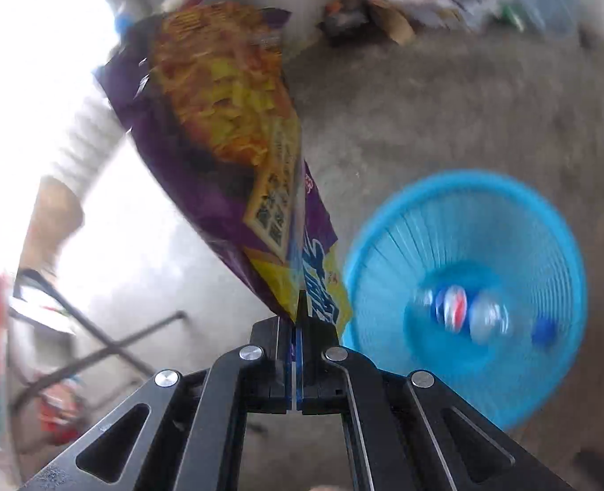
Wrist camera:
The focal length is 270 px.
Between the floor at (467, 110) and point (486, 183), how far is it? No need to be exact. -> Taking depth into account, point (486, 183) and the floor at (467, 110) are 385 millimeters apart.
Nearer to camera: the floor at (467, 110), or point (486, 183)? -> The nearer to the camera, of the floor at (467, 110) and point (486, 183), is point (486, 183).
Quick one: depth of point (368, 182)? No need to be exact. -> From the look of it, point (368, 182) is 514 millimeters from the camera.
Does the camera see point (183, 333) at a greater distance than point (443, 114)? (Y/N) -> Y.
